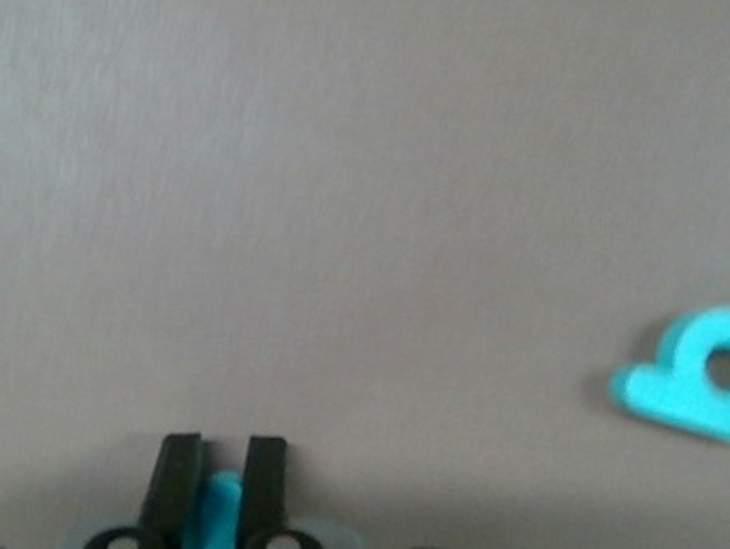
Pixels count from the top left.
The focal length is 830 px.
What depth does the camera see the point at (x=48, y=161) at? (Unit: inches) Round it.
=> about 7 in
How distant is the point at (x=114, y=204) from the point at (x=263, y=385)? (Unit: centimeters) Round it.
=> about 5 cm
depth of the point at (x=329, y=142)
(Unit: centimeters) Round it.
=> about 18 cm
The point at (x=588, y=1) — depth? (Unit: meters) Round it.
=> about 0.18 m
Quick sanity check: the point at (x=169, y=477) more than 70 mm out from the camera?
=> yes
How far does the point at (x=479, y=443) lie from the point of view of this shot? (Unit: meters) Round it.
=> about 0.18 m
